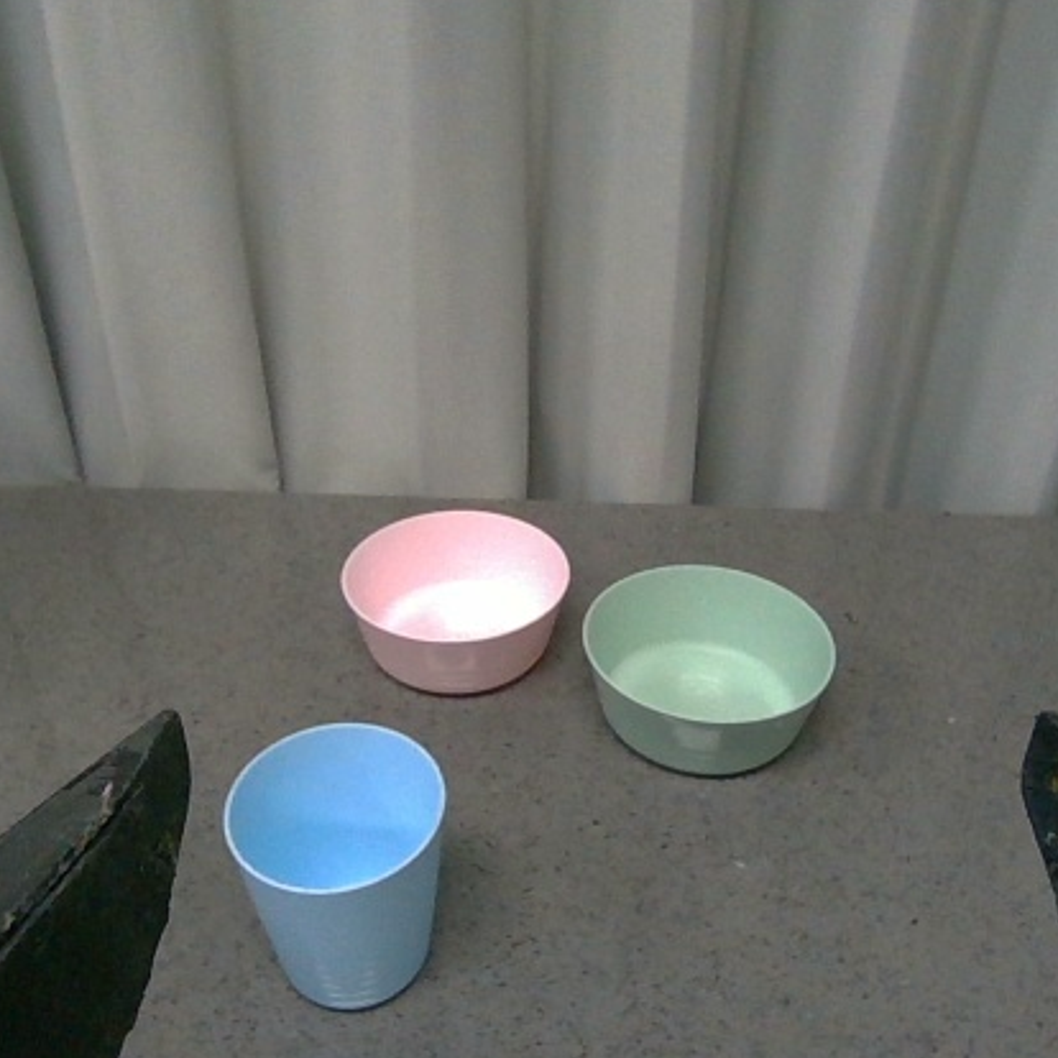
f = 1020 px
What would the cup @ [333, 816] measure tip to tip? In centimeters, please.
about 10 cm
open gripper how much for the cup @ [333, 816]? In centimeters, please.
about 7 cm
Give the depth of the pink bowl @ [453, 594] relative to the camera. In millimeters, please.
about 595 mm
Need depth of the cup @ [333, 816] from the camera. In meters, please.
about 0.40 m
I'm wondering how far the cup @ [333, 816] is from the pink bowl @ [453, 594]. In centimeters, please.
about 21 cm
